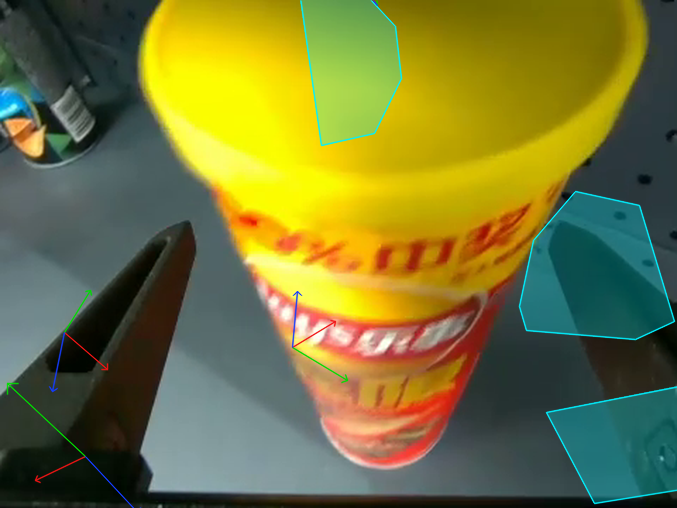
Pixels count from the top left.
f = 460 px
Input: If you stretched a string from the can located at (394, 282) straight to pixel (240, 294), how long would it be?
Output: About 22.8 cm apart.
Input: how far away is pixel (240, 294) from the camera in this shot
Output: Around 28.5 cm.
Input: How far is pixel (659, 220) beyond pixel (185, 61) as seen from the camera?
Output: Looks like 15.5 cm.
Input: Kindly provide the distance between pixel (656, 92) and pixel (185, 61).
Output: Roughly 19.0 cm.
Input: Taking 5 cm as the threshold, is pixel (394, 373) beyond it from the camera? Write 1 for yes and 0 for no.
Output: 1
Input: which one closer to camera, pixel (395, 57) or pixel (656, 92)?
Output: That's pixel (395, 57).
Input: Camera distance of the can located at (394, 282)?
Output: Its depth is about 6.9 cm.
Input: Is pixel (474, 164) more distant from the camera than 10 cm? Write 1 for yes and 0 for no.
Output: 0
